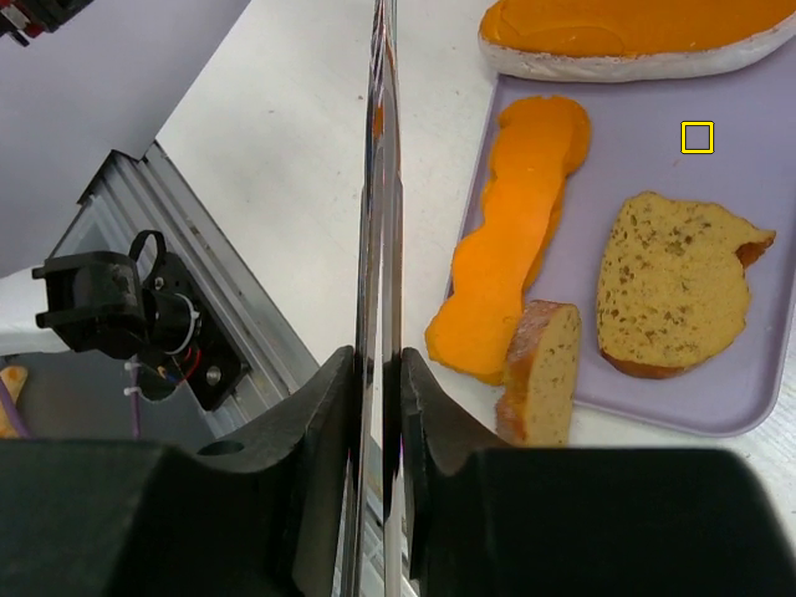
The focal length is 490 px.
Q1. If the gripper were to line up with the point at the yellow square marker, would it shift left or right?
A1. right

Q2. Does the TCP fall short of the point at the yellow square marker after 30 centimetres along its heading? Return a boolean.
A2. false

